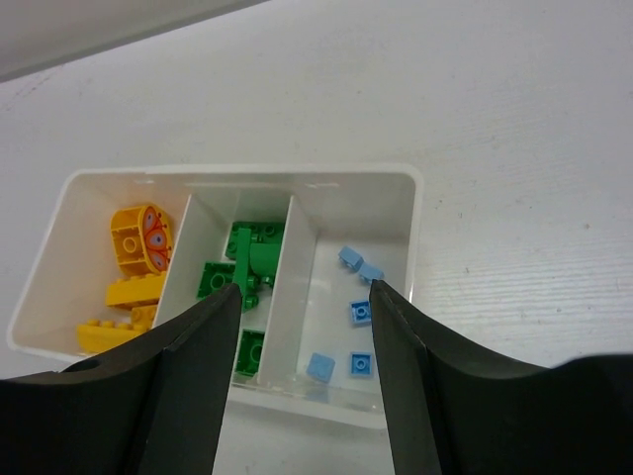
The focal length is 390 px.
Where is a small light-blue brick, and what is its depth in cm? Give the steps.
Pixel: (359, 321)
Edges: (359, 300), (362, 325)
Apparent size = √((362 - 359)² + (325 - 300)²) = 25 px
Actual size ≈ 1.8 cm
Depth = focal length · actual size / apparent size = 390 · 1.8 / 25 = 28.1 cm
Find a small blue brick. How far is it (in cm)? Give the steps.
Pixel: (321, 365)
Edges: (308, 363), (332, 371)
Apparent size = √((332 - 308)² + (371 - 363)²) = 25 px
Actual size ≈ 1.8 cm
Depth = focal length · actual size / apparent size = 390 · 1.8 / 25 = 28.1 cm
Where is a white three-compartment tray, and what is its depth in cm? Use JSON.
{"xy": [359, 207], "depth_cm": 27.5}
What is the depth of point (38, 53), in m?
0.562
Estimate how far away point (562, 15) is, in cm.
33.7
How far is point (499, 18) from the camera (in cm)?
35.4
